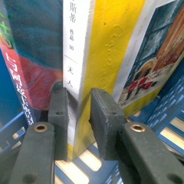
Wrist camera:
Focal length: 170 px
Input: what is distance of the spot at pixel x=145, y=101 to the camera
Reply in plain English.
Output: Close to 23.5 cm.
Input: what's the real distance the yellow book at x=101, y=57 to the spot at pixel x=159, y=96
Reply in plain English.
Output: The distance is about 20.0 cm.
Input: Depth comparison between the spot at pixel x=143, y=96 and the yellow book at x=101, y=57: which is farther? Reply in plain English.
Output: The spot at pixel x=143, y=96 is farther.
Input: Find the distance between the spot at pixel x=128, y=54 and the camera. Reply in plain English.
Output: Depth: 10.6 cm.
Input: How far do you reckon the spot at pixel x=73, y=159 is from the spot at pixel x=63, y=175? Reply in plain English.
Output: Around 2.1 cm, point to point.
